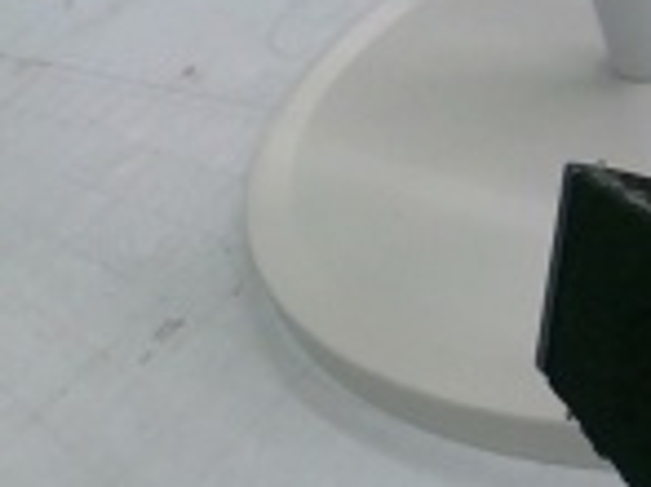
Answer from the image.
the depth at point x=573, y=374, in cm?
Roughly 10.5 cm.
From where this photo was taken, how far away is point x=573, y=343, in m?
Roughly 0.105 m.
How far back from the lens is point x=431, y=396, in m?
Roughly 0.192 m.
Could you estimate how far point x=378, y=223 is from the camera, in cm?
Roughly 23.5 cm.
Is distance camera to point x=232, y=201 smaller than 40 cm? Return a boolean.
True
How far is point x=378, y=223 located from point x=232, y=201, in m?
Roughly 0.062 m.
